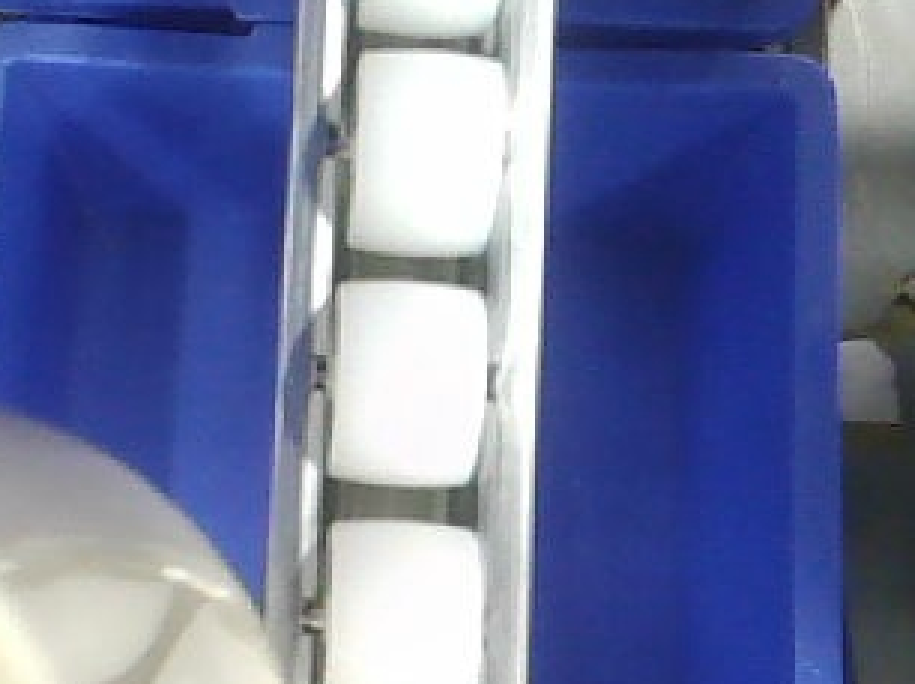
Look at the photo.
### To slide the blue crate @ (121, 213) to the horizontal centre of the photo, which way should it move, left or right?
Right.

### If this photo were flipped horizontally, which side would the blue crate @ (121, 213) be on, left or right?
Right.

